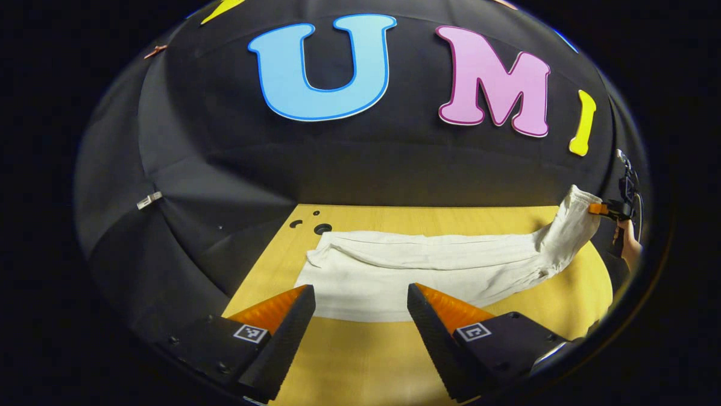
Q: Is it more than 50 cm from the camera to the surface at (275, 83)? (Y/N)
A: N
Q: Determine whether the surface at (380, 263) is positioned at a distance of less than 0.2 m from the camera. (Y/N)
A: N
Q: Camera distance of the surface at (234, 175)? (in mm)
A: About 536 mm.
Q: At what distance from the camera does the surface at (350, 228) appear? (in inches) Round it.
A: Estimated at 22 in.
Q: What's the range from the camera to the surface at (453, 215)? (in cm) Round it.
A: The surface at (453, 215) sits about 57 cm away.
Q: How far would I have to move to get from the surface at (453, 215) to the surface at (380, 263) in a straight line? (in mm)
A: Estimated: 321 mm.
